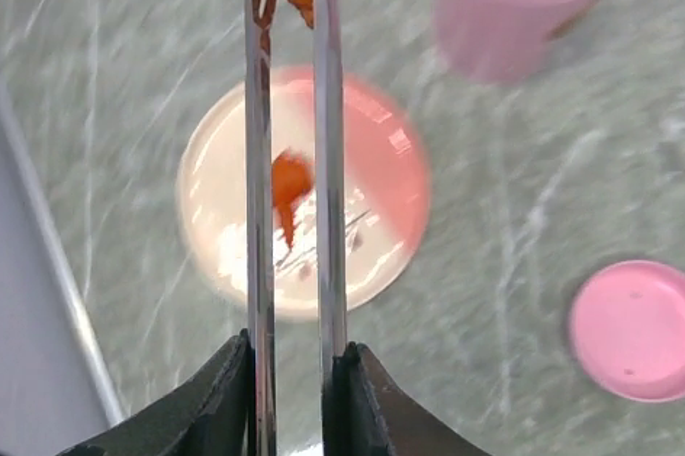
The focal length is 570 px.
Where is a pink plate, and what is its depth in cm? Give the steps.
Pixel: (645, 326)
Edges: (645, 260), (645, 401)
Span in the image = 401 - 260 = 141 px
Real span: about 11.2 cm
Depth = focal length * real span / span in the image = 570 * 11.2 / 141 = 45.3 cm
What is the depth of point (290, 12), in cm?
49.0
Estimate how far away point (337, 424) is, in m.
0.130
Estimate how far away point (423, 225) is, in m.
0.468
